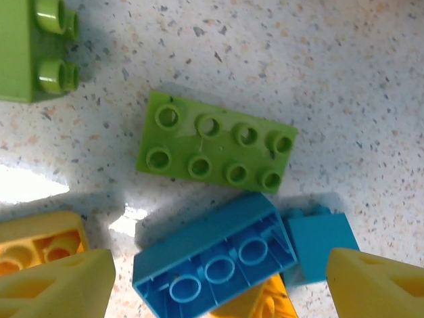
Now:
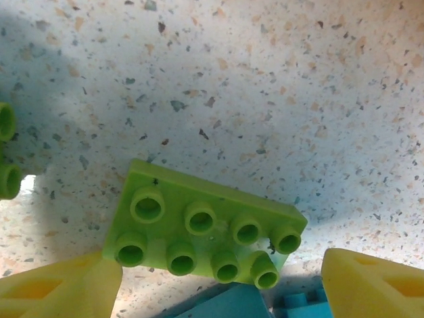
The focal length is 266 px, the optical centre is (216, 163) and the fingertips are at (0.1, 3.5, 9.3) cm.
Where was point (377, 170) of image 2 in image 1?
[356, 100]
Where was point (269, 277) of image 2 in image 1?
[273, 177]
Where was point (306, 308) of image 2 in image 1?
[304, 219]
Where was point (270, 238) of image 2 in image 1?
[271, 147]
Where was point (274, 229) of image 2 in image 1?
[272, 137]
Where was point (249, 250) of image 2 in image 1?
[254, 157]
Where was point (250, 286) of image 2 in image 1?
[258, 194]
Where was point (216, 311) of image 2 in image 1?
[228, 213]
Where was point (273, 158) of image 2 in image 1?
[271, 82]
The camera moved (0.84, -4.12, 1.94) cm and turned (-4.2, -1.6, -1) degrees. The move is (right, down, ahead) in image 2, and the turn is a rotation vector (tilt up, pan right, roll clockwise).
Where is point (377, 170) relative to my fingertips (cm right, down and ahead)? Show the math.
Same point in image 1: (356, 100)
Lens distortion: small
With the camera's turn undone = (356, 100) rotated by (4.2, 1.6, 1) degrees = (370, 80)
Disparity in y = 80 − 170 = -90 px
Pixels from centre = 80 − 163 = -83 px
Depth = (focal length × move down − pixels from centre × move ahead) / disparity = (266 × (-4.12) − (-83) × 1.94) / (-90) = (-1095.92 − (-161.02)) / (-90) = -934.9 / (-90) = 10.4 cm
Right of the camera = (x − centre x) × depth / focal length = (377 − 216) × 10.4 / 266 = 6.3 cm
Down from the camera = (y − centre y) × depth / focal length = (170 − 163) × 10.4 / 266 = 0.3 cm
From the fingertips = (right, down, depth) − fingertips = (6.3, 0.3, 10.4) − (0.1, 3.5, 9.3) = (6.2, -3.2, 1.1) cm
Between the fingers? no
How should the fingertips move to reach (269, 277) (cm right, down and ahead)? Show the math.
Same point in image 1: (273, 177)
Lens distortion: small
With the camera's turn undone = (273, 177) rotated by (4.2, 1.6, 1) degrees = (281, 159)
Disparity in y = 159 − 277 = -118 px
Pixels from centre = 159 − 163 = -4 px
Depth = (focal length × move down − pixels from centre × move ahead) / disparity = (266 × (-4.12) − (-4) × 1.94) / (-118) = (-1095.92 − (-7.76)) / (-118) = -1088.16 / (-118) = 9.2 cm
Right of the camera = (x − centre x) × depth / focal length = (269 − 216) × 9.2 / 266 = 1.8 cm
Down from the camera = (y − centre y) × depth / focal length = (277 − 163) × 9.2 / 266 = 3.9 cm
From the fingertips = (right, down, depth) − fingertips = (1.8, 3.9, 9.2) − (0.1, 3.5, 9.3) = (1.7, 0.4, -0.1) cm
Between the fingers? yes
